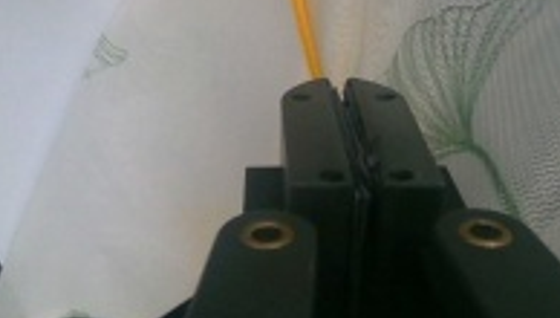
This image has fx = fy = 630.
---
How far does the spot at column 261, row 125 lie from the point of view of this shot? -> 21.5 centimetres
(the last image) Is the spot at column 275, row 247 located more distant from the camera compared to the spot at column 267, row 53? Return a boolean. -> False
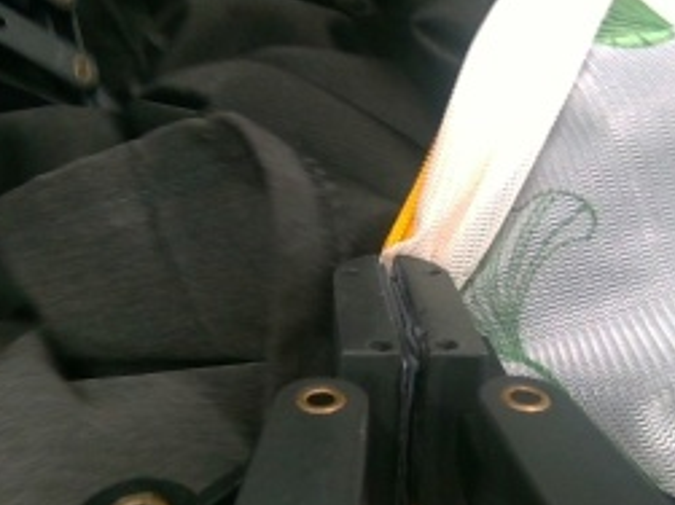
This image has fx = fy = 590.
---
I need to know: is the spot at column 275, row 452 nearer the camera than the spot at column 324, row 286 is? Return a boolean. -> True
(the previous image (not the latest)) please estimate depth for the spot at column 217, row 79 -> 22.3 centimetres
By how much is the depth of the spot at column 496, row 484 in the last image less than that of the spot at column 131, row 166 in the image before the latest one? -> 14.6 centimetres
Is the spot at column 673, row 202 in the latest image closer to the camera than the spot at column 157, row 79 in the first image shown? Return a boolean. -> True
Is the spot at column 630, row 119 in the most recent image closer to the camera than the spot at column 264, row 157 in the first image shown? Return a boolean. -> True
